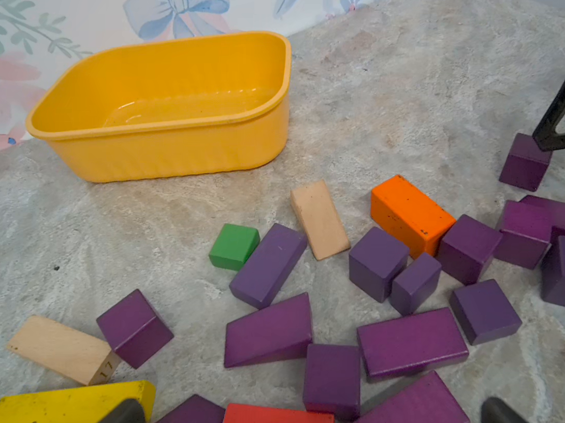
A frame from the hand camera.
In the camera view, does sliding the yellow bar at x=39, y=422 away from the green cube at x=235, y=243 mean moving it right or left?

left

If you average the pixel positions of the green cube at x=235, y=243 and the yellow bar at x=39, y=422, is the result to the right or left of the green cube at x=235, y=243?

left

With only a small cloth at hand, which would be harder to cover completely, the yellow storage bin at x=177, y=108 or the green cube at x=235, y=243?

the yellow storage bin

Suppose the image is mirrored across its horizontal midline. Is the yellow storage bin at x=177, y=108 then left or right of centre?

left

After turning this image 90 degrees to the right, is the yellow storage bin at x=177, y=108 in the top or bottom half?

top

